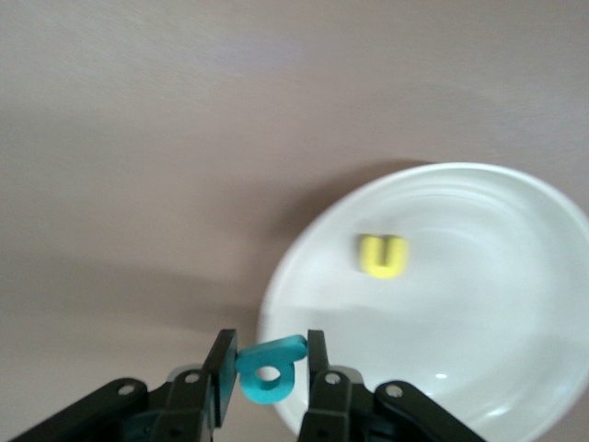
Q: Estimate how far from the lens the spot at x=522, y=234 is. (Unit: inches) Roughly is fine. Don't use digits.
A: Eight inches.
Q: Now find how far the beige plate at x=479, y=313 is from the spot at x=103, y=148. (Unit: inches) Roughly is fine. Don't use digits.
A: Nine inches.
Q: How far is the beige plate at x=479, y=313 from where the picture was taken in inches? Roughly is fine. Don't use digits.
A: Nine inches.
